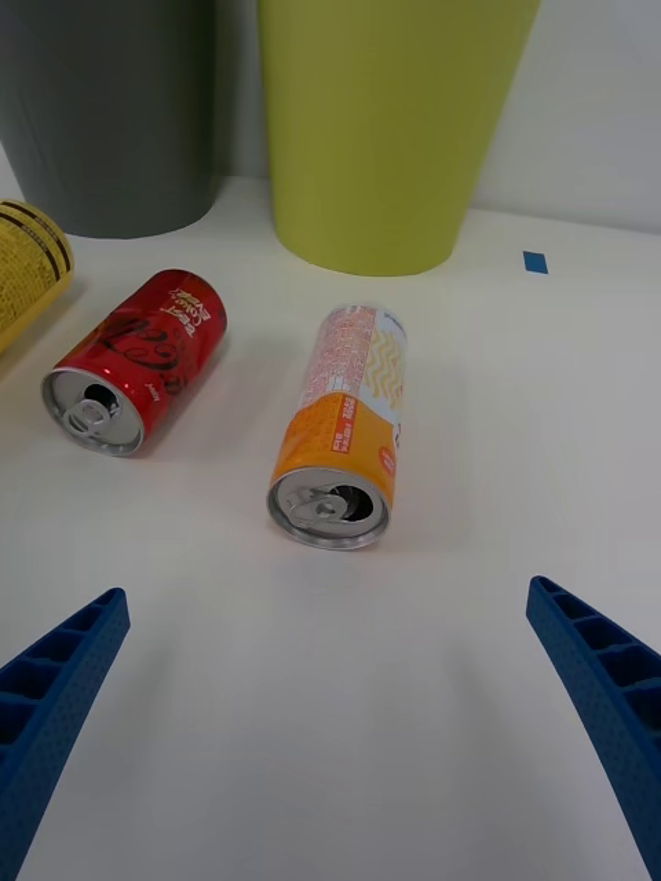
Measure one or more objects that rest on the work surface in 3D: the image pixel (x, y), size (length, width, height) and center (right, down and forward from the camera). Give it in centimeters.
- orange and white can: [333, 475], [11.9, 5.0, 5.2], [0.9, -1.1, 26.7] cm

